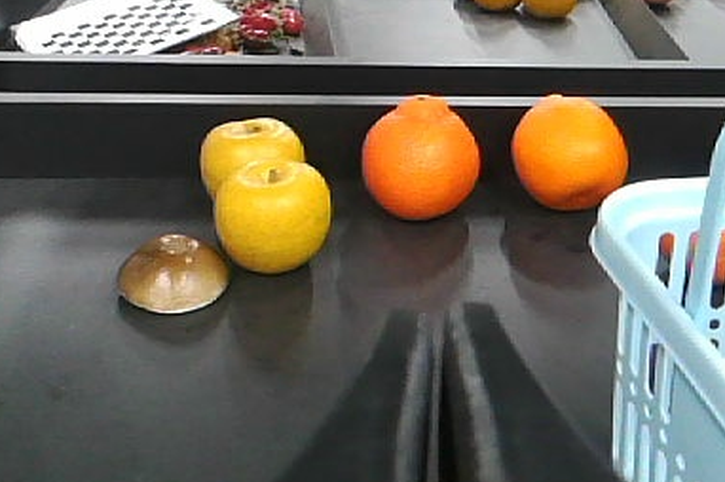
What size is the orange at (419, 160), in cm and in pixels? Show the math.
True size ≈ 9.1 cm
Endpoints: (376, 200), (463, 121)
Apparent size = √((463 − 376)² + (200 − 121)²) = 118 px
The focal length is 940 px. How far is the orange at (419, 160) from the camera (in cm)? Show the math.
Depth = focal length × true size / apparent size = 940 × 9.1 / 118 = 72.5 cm
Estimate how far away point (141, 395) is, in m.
0.527
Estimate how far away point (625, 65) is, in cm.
91.6
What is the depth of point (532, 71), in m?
0.900
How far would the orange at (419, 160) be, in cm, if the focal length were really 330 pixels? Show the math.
Depth = focal length × true size / apparent size = 330 × 9.1 / 118 = 25.4 cm
